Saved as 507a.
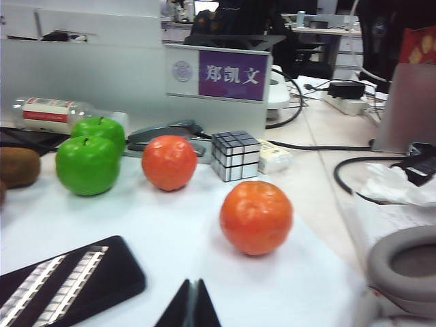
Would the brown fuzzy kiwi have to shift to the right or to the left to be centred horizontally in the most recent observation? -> right
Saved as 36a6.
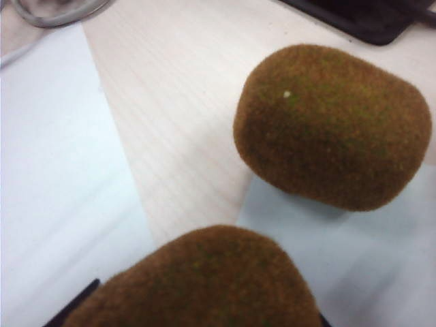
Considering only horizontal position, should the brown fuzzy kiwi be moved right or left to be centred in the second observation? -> left
